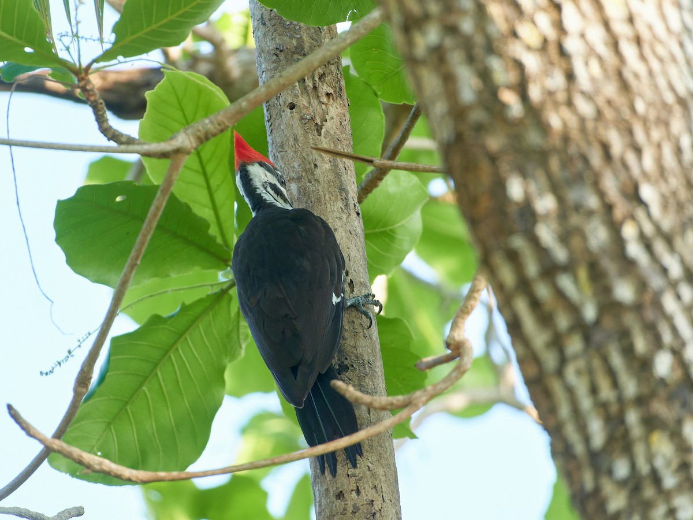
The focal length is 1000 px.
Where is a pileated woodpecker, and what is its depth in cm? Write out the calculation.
Position in the image: (295, 300)
Edges: (234, 131), (334, 475)
Span in the image = √((334 − 234)² + (475 − 131)²) = 358 px
Actual span ≈ 39.0 cm
Distance from the camera = focal length × actual span / span in the image = 1000 × 39.0 / 358 = 108.9 cm
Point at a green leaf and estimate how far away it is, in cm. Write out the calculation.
Position in the image: (157, 393)
Edges: (86, 479), (231, 297)
Span in the image = √((231 − 86)² + (479 − 297)²) = 233 px
Actual span ≈ 26.7 cm
Distance from the camera = focal length × actual span / span in the image = 1000 × 26.7 / 233 = 114.6 cm
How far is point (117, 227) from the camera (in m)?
1.12
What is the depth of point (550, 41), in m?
0.65
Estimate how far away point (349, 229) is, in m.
1.09
